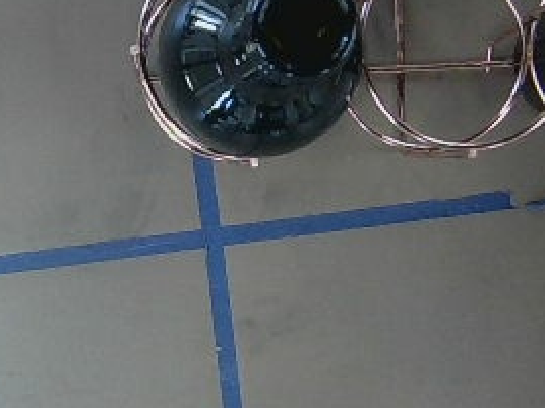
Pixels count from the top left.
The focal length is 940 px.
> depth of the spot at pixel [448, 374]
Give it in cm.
50.4 cm
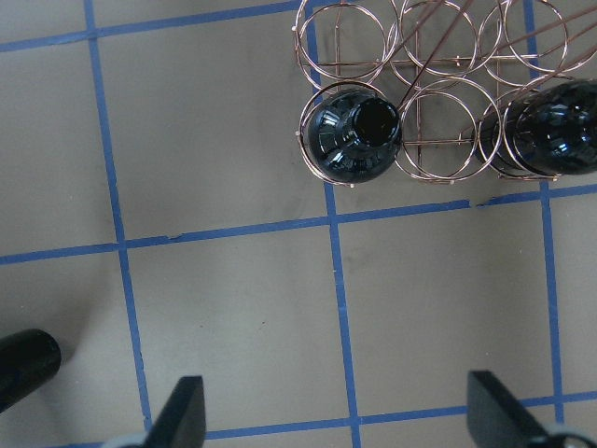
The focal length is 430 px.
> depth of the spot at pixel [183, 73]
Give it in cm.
47.9 cm
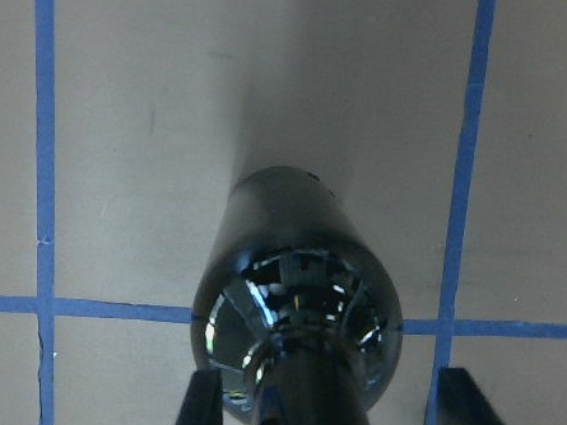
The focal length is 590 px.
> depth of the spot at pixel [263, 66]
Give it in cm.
32.5 cm
